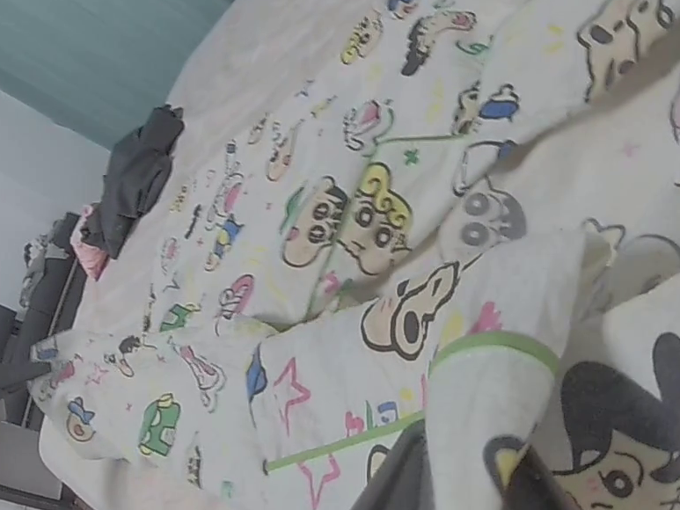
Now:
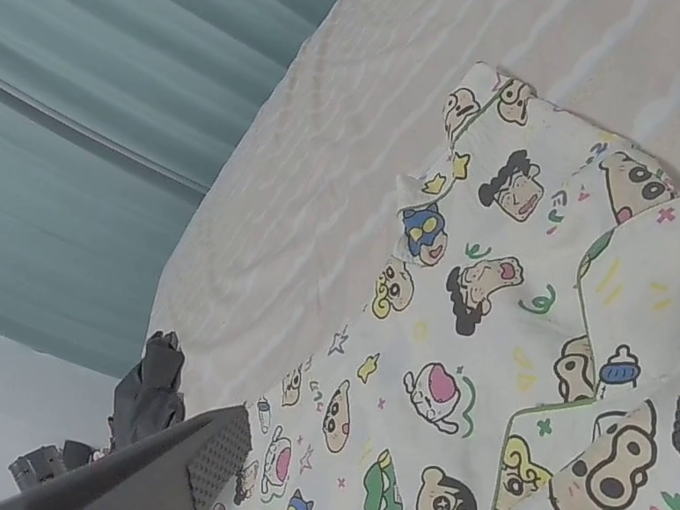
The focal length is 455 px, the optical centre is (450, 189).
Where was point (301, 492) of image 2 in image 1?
[235, 217]
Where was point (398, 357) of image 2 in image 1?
[348, 96]
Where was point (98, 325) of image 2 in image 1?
[125, 109]
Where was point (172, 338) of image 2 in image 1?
[179, 111]
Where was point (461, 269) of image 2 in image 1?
[424, 19]
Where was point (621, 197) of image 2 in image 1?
out of view
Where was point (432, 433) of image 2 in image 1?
[347, 156]
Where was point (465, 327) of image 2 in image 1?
[410, 69]
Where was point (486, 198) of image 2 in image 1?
out of view
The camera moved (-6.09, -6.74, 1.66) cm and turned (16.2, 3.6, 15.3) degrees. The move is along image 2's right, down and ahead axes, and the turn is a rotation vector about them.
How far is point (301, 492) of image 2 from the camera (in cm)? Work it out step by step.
Match in image 1: (235, 217)
Lens distortion: too large to triangulate
Depth by eye: about 31.3 cm
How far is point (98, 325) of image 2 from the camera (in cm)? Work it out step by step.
Match in image 1: (125, 109)
Lens distortion: too large to triangulate
Depth by eye: about 191.0 cm
